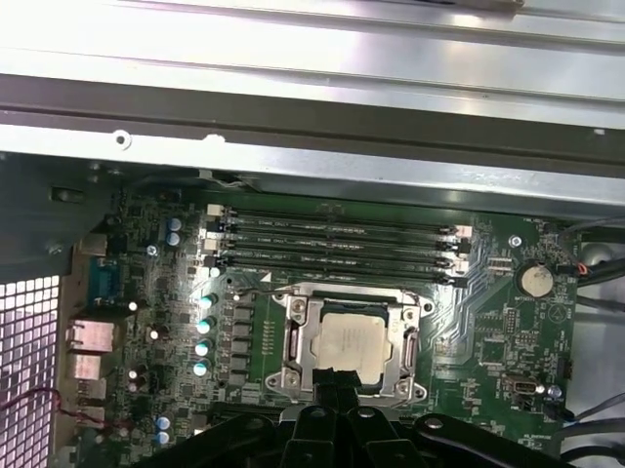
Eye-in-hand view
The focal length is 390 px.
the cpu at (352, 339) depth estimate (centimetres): 24.2
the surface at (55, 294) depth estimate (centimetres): 20.8
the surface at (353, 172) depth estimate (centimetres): 9.7
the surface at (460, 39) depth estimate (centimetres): 27.1
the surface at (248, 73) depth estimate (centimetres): 27.1
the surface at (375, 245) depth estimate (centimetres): 24.8
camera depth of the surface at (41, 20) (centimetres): 26.5
